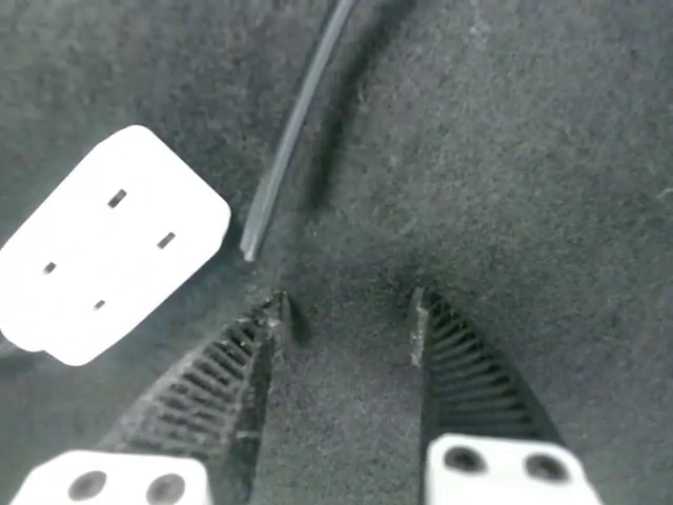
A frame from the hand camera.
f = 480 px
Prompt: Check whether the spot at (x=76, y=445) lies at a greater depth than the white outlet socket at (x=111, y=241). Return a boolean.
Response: true

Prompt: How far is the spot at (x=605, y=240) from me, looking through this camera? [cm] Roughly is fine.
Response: 12 cm

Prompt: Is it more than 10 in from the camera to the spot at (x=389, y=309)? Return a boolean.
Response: false

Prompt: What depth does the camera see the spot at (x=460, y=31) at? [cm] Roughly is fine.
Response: 11 cm

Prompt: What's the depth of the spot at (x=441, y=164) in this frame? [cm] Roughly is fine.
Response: 11 cm

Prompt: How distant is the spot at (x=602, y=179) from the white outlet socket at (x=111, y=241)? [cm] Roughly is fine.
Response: 12 cm

